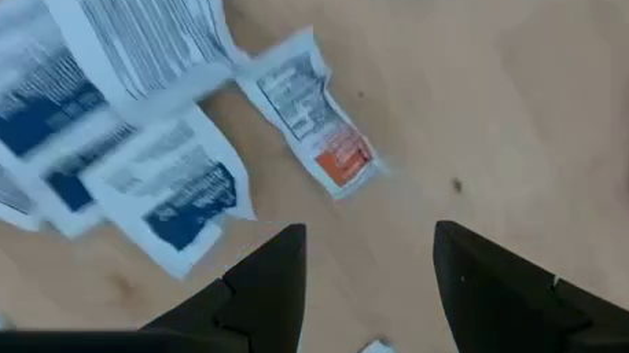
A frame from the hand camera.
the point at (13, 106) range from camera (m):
0.136
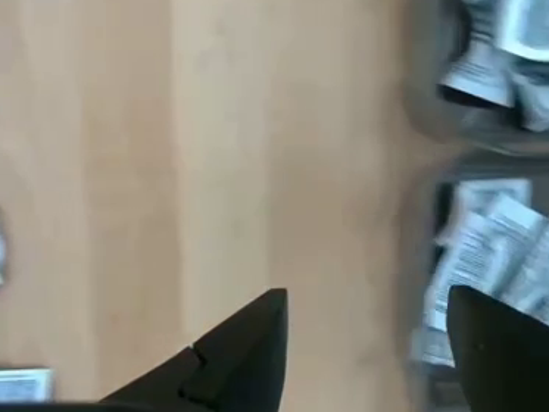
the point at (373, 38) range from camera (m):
0.250
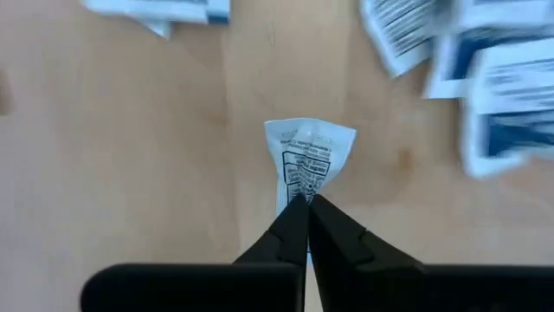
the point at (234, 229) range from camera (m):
0.132
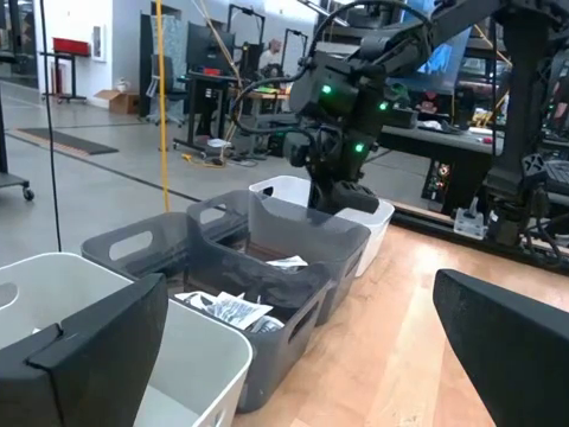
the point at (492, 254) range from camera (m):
0.681
